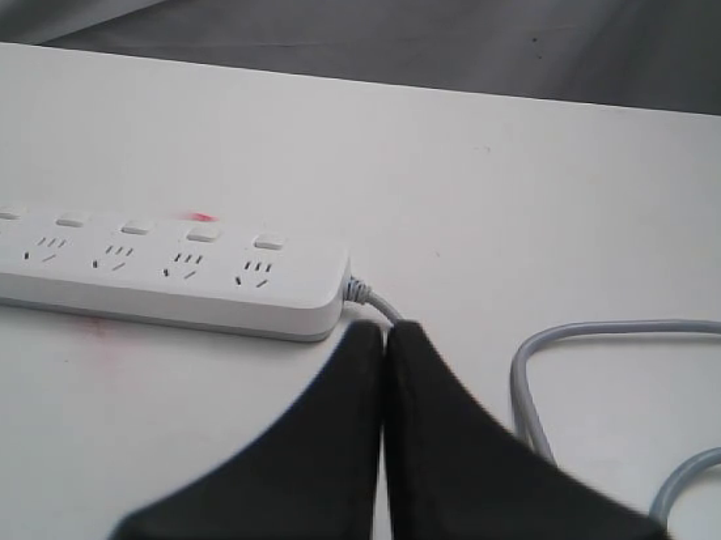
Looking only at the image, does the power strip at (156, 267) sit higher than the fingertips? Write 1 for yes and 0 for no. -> 1
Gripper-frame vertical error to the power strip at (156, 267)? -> 8.5 centimeters down
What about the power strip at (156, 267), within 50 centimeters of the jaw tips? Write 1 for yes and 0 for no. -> 1
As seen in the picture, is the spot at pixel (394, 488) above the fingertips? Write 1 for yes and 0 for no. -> 0
